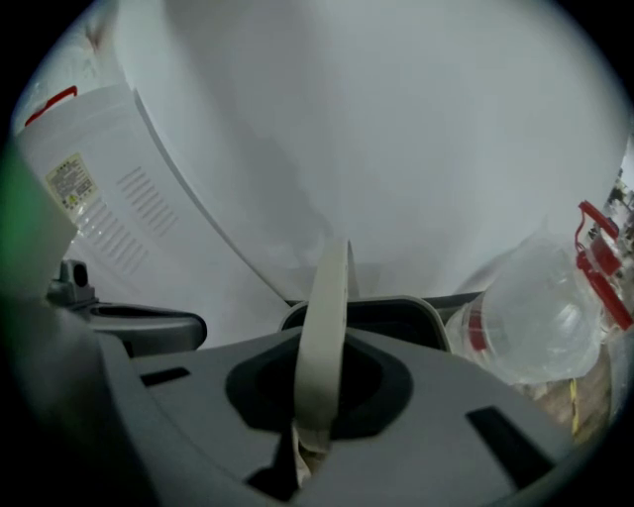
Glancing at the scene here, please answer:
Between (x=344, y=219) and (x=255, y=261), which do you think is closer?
(x=344, y=219)

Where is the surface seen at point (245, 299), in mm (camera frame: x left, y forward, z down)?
(205, 371, 128)

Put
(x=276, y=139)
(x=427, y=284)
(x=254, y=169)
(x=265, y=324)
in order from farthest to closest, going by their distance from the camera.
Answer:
1. (x=265, y=324)
2. (x=427, y=284)
3. (x=254, y=169)
4. (x=276, y=139)

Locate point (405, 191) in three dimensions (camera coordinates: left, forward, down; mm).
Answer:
(-122, 189, -88)

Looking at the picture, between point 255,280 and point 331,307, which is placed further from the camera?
point 255,280

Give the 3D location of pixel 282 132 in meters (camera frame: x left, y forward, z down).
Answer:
(0.047, 0.154, -0.151)

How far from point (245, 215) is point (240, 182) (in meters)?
0.07

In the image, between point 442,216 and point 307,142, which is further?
point 442,216

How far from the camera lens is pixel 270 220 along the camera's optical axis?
0.27 m

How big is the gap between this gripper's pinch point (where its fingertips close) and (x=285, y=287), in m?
0.38

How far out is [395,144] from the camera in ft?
0.48

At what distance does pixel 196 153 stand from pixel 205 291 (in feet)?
0.87

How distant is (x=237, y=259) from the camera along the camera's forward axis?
35.8cm

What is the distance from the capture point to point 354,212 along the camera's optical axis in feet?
0.76

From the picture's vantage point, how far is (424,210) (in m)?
0.20

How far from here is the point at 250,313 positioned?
1.247ft

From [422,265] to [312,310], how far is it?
0.31 m

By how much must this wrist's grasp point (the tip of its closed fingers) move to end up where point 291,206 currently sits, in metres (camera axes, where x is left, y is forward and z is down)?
(0.041, 0.133, -0.130)

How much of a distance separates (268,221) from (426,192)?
0.879ft

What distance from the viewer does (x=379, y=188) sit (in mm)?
194

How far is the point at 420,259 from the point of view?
0.29 m

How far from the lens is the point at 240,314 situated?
1.140 ft

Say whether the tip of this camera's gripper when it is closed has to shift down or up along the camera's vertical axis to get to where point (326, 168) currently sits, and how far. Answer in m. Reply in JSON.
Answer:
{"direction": "up", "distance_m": 0.166}

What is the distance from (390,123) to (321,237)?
210 mm

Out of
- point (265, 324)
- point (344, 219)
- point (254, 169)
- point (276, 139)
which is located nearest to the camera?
point (276, 139)

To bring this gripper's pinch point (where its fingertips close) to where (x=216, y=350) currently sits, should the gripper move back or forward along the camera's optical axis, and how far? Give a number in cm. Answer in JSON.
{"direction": "back", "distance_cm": 5.4}

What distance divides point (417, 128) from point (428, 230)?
166mm
